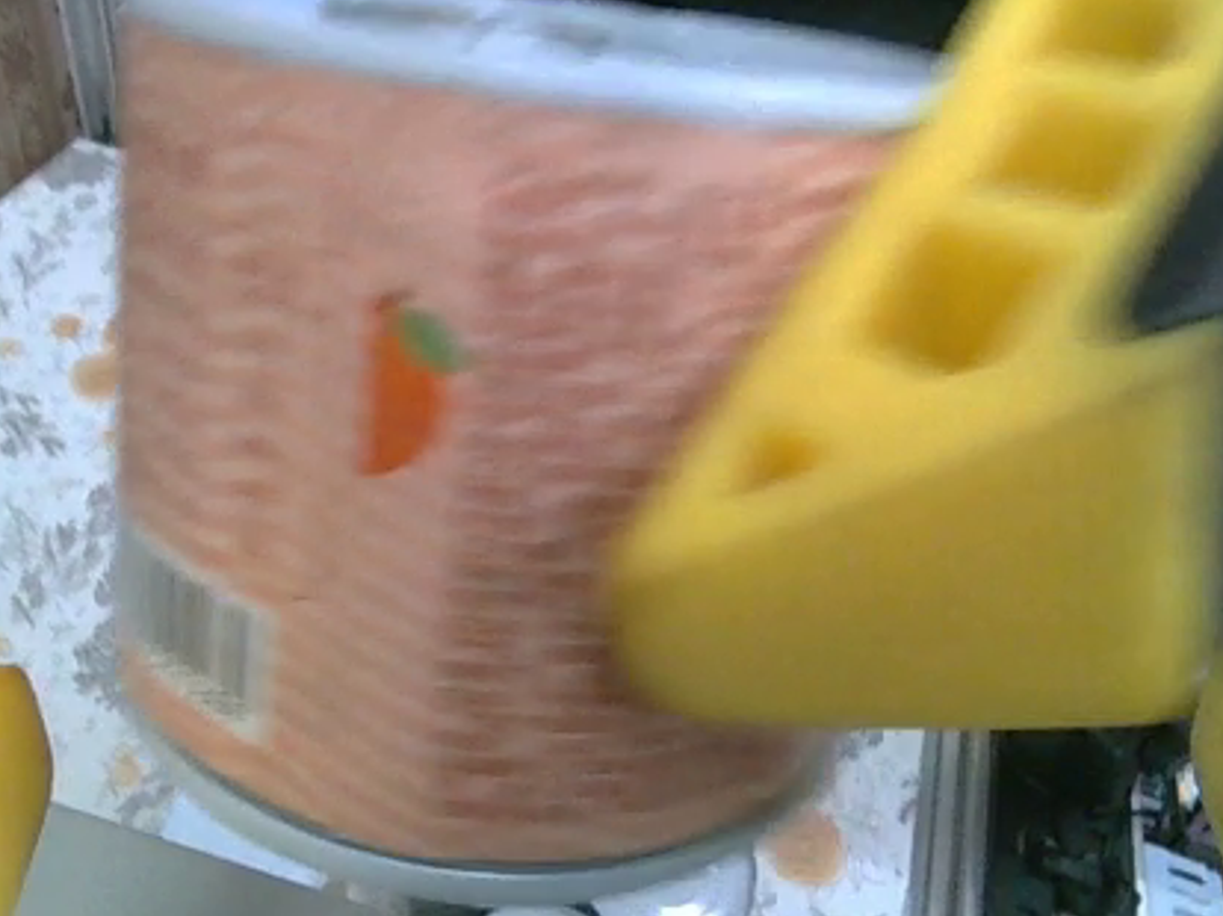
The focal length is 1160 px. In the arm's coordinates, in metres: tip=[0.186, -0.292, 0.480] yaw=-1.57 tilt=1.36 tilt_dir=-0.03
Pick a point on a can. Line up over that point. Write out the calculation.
Can: at (415, 438)
Spot straight below the gripper: (620, 712)
Gap right in the image ≈ -0.017 m
Gap up in the image ≈ 0.001 m
Image right, in the arm's axes = (cos(yaw), sin(yaw)) = (cos(-1.57), sin(-1.57)) = (0.001, -1.000)
Image up, in the arm's axes = (-sin(yaw), cos(yaw)) = (1.000, 0.001)
Move = gap right * image right + gap up * image up = -0.017 * (0.001, -1.000) + 0.001 * (1.000, 0.001) = (0.001, 0.017) m
New position = tip + move = (0.186, -0.292) + (0.001, 0.017) = (0.187, -0.275) m
Distance to move = sqrt(0.001^2 + 0.017^2) = 0.017 m
Lined up already (within 0.02 m)? 0.017 < 0.02, so yes
